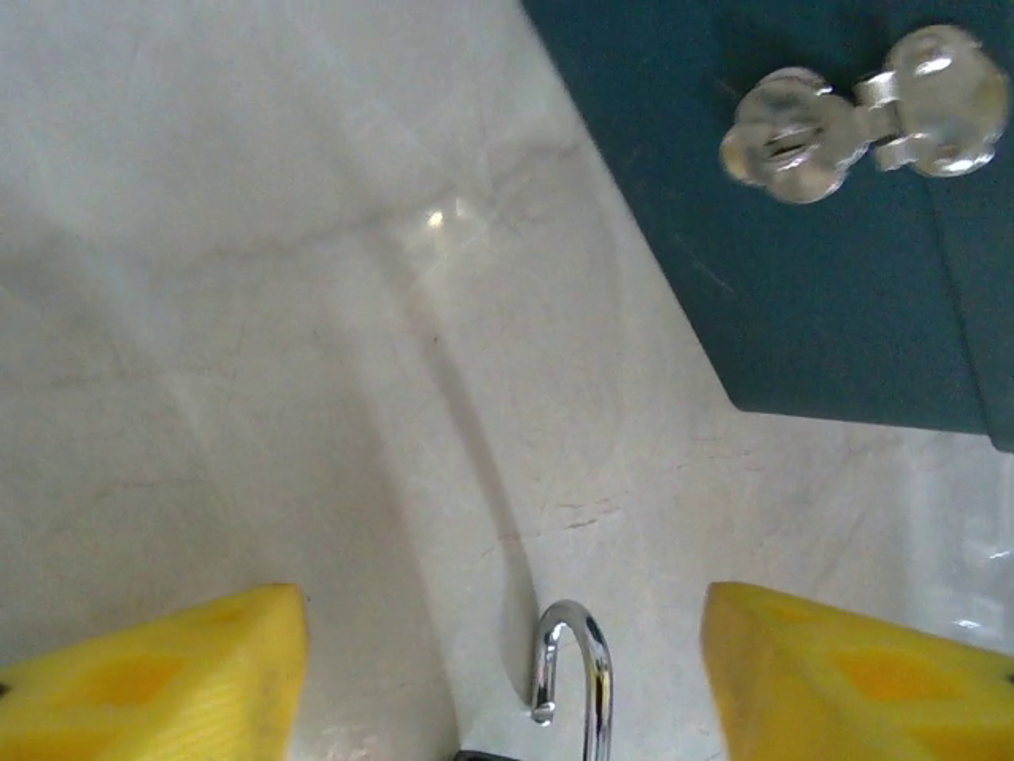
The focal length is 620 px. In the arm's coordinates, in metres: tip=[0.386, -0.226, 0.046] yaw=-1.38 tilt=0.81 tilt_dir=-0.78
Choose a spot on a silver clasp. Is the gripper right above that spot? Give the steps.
Silver clasp: pixel (864, 118)
Going straight down, the gripper lands at: (410, 575)
Offset right in the picture ≈ 0.043 m
Offset up in the picture ≈ 0.074 m
Picture right, in the arm's axes = (cos(yaw), sin(yaw)) = (cos(-1.38), sin(-1.38)) = (0.190, -0.982)
Picture up, in the arm's axes = (-sin(yaw), cos(yaw)) = (0.982, 0.190)
Move = offset right × picture right + offset up × picture up = 0.043 × (0.190, -0.982) + 0.074 × (0.982, 0.190) = (0.081, -0.028) m
New position = tip + move = (0.386, -0.226) + (0.081, -0.028) = (0.467, -0.254) m
Distance to move = √(0.081² + (-0.028)²) = 0.086 m
Lined up (within 0.02 m)? 0.086 ≥ 0.02, so no
